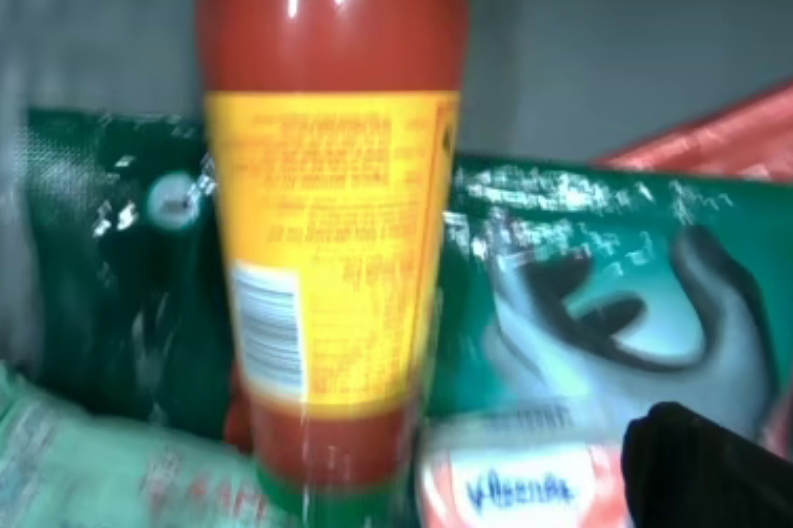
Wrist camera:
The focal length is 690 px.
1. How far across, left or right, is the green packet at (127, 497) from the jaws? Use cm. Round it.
left by 5
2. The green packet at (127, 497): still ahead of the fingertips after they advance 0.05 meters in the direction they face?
Yes
